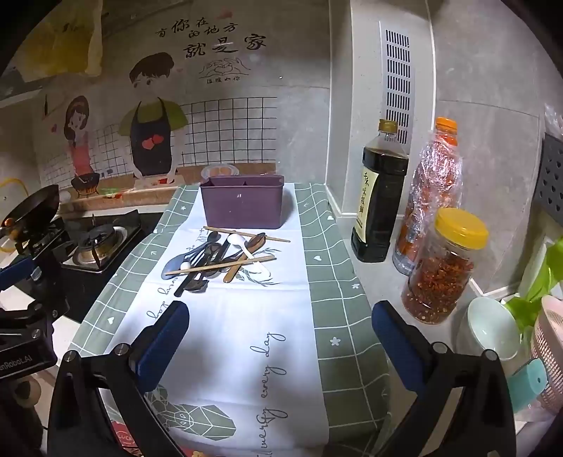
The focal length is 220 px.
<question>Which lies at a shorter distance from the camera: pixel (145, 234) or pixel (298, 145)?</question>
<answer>pixel (145, 234)</answer>
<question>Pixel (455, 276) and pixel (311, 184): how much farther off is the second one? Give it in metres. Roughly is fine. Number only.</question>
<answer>0.39</answer>
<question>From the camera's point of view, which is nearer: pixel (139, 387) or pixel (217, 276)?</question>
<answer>pixel (139, 387)</answer>
